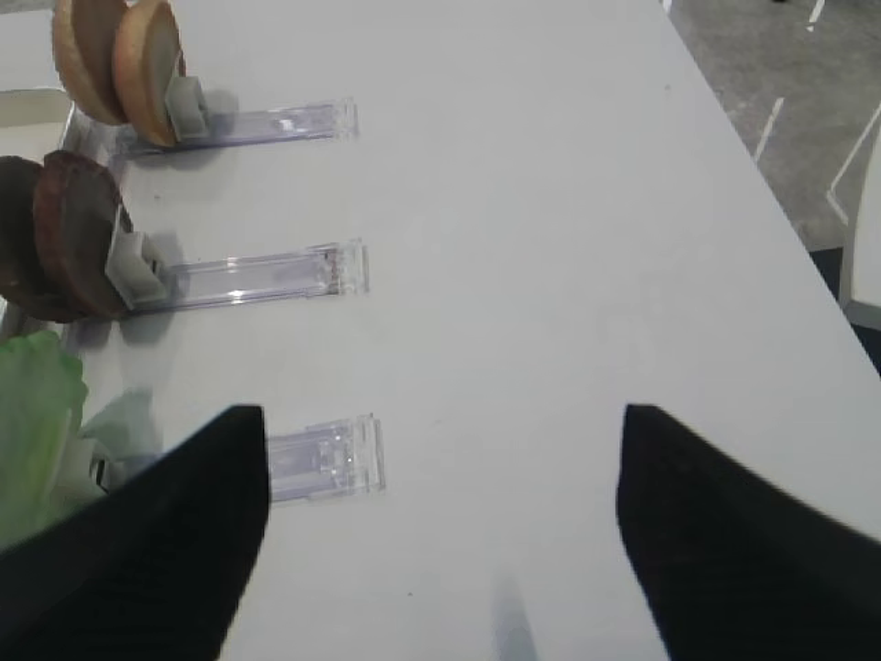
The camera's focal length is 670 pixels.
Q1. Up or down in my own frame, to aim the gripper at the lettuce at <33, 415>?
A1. Down

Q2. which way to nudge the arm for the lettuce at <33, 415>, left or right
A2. Left

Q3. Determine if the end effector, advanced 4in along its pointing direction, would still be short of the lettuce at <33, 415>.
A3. Yep

